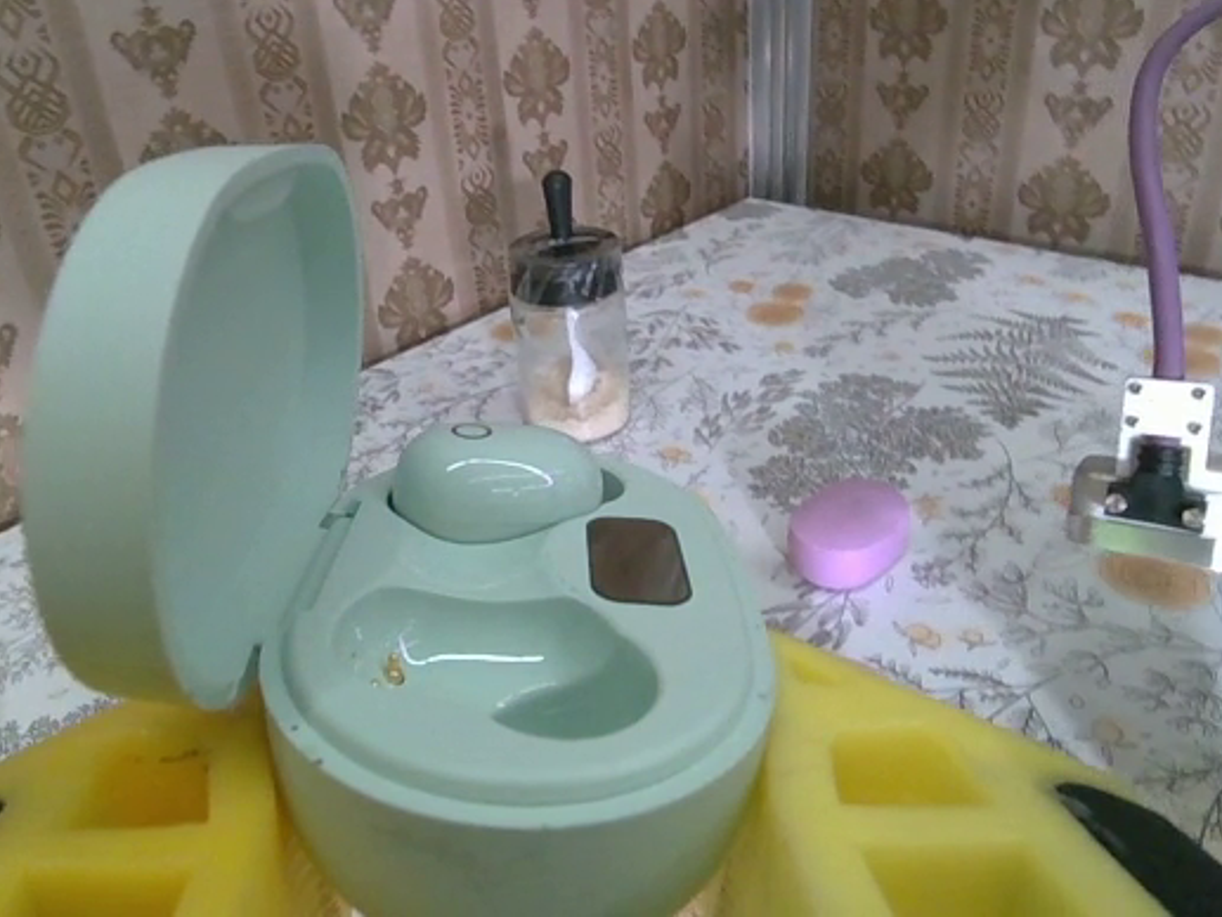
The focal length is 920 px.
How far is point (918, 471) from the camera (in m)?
0.467
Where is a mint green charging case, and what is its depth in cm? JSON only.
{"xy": [514, 738], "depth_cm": 5.8}
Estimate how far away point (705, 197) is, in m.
0.876
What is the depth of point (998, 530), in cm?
42.0
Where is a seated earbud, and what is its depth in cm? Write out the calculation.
Position in the image: (471, 480)
Edge pixels: (393, 483), (603, 483)
Apparent size = 603 - 393 = 210 px
True size ≈ 2.1 cm
Depth = focal length · true size / apparent size = 920 · 2.1 / 210 = 9.2 cm
